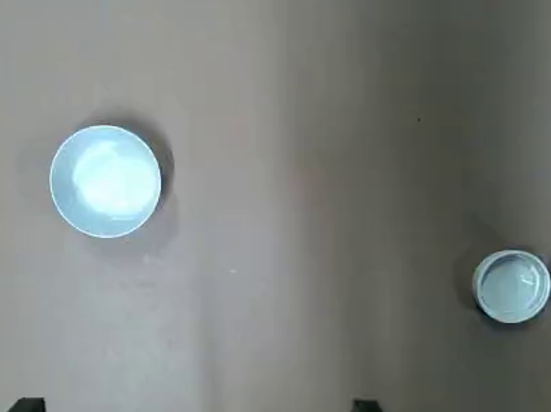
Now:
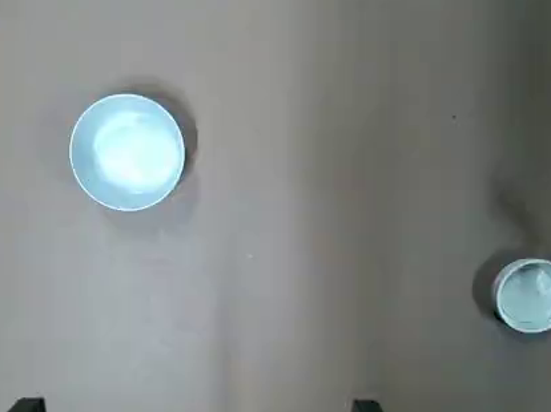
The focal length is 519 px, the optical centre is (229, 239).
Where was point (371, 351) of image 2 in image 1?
[361, 354]
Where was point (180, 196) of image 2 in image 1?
[161, 218]
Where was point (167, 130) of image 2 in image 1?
[142, 157]
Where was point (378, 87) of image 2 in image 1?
[342, 98]
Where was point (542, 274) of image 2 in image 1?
[520, 264]
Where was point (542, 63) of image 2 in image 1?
[497, 62]
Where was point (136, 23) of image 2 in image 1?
[105, 56]
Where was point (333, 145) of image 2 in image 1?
[304, 157]
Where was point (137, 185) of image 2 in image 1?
[118, 211]
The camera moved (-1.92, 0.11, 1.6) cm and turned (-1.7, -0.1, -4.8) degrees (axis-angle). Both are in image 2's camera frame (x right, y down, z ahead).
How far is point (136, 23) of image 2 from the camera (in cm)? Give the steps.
In image 1: (105, 56)
Lens distortion: small
Without the rotation = (105, 56) rotated by (1.7, 0.1, 4.8) degrees = (121, 29)
Shift in x = 121 - 136 = -15 px
Pixels from centre = 121 - 229 = -108 px
Depth = (focal length × move right - pixels from centre × move ahead) / shift = (519 × (-1.92) - (-108) × 1.6) / (-15) = (-996.48 - (-172.8)) / (-15) = -823.68 / (-15) = 54.9 cm
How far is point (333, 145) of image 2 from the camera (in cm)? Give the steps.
In image 1: (304, 157)
Lens distortion: small
Without the rotation = (304, 157) rotated by (1.7, 0.1, 4.8) degrees = (313, 148)
Shift in x = 313 - 333 = -20 px
Pixels from centre = 313 - 229 = 84 px
Depth = (focal length × move right - pixels from centre × move ahead) / shift = (519 × (-1.92) - 84 × 1.6) / (-20) = (-996.48 - 134.4) / (-20) = -1130.88 / (-20) = 56.5 cm
